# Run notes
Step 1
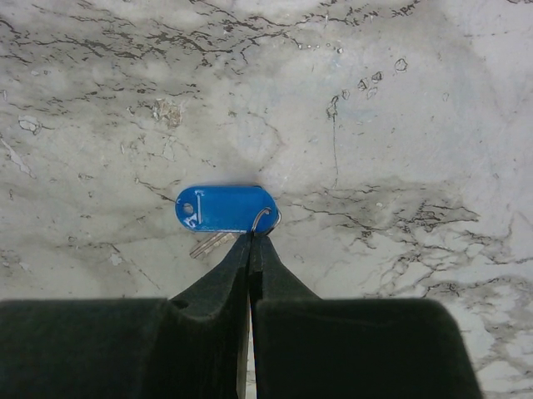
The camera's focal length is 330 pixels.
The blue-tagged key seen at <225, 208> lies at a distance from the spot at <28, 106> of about 9 cm.
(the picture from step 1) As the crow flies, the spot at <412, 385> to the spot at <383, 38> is 15 cm.
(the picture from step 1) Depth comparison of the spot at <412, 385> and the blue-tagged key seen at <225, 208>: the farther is the blue-tagged key seen at <225, 208>.
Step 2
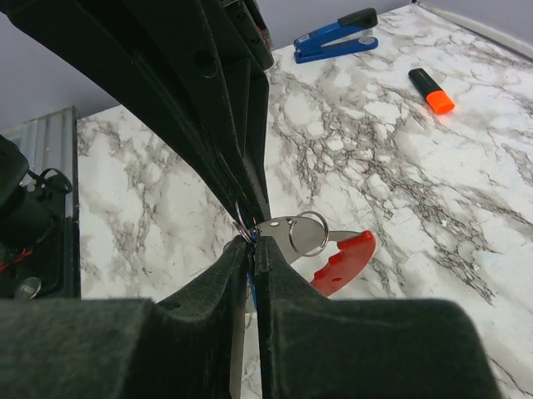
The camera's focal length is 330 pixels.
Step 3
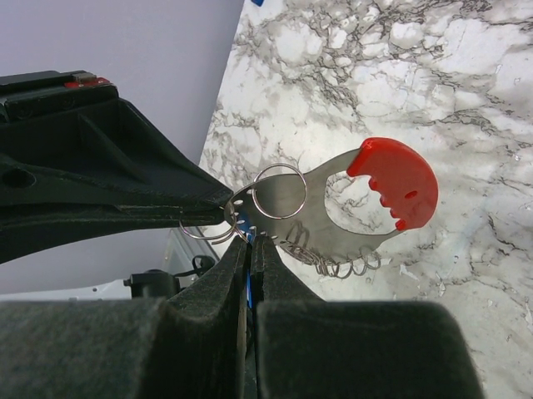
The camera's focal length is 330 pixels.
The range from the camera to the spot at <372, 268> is 30 cm.
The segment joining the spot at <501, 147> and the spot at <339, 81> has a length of 19 cm.
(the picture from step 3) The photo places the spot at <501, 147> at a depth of 23 cm.
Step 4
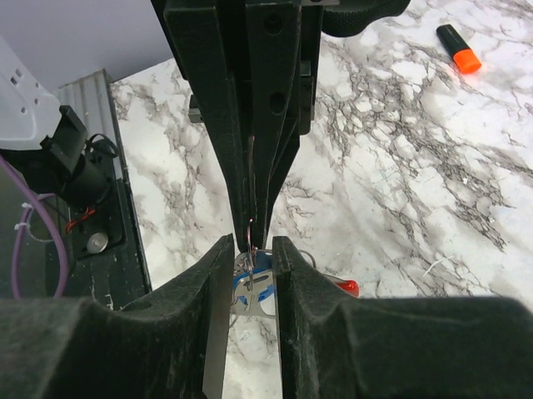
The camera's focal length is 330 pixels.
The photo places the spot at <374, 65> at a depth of 51 cm.
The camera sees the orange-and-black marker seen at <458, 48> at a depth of 48 cm.
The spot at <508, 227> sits 35 cm from the camera.
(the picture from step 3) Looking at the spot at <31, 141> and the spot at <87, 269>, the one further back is the spot at <87, 269>.
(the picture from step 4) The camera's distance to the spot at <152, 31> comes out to 61 cm.
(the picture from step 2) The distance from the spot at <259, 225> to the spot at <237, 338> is 8 cm.
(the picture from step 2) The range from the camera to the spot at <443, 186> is 38 cm.
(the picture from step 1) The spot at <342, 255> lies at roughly 18 cm from the camera.
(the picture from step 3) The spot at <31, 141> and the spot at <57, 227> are 4 cm apart.
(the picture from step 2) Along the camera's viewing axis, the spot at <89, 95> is 61 cm out.
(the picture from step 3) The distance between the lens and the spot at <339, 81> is 36 cm.
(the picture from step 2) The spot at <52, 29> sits 10 cm from the camera.
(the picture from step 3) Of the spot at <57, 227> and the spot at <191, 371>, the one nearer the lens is the spot at <191, 371>.
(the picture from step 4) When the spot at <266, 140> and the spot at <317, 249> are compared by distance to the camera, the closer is the spot at <266, 140>.
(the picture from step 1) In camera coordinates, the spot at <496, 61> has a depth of 15 cm.
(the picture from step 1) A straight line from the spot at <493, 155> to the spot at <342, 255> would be 10 cm long.
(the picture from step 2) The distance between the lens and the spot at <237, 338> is 8 cm.
